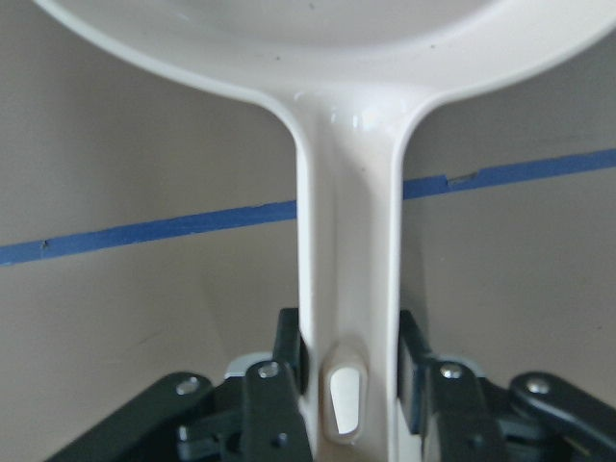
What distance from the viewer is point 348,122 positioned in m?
0.155

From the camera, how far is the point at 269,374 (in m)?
0.106

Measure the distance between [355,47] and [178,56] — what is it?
75mm

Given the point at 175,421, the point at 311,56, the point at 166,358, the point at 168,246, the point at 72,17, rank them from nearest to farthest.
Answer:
1. the point at 175,421
2. the point at 72,17
3. the point at 311,56
4. the point at 168,246
5. the point at 166,358

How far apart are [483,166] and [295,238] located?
100 mm

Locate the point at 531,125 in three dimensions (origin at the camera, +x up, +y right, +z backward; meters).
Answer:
(0.052, 0.108, -0.217)

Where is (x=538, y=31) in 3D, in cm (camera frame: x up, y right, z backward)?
(7.1, 8.0, -15.6)

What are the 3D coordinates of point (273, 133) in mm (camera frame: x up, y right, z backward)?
(46, -17, -205)

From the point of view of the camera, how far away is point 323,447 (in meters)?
0.151

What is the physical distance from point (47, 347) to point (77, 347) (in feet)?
0.049

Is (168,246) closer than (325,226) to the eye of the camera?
No

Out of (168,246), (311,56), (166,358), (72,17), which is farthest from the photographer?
(166,358)

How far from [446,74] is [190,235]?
13.5 centimetres

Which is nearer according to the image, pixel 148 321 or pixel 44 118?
pixel 44 118

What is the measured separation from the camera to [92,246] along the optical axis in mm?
215

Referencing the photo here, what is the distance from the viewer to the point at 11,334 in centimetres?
22.6

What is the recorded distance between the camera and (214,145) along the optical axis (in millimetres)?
204

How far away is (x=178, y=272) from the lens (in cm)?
22.4

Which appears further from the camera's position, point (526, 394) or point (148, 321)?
point (148, 321)

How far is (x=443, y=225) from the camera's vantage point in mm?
230

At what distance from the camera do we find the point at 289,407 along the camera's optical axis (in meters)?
0.093

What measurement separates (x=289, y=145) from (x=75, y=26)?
0.099 m

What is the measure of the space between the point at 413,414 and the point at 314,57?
136 millimetres
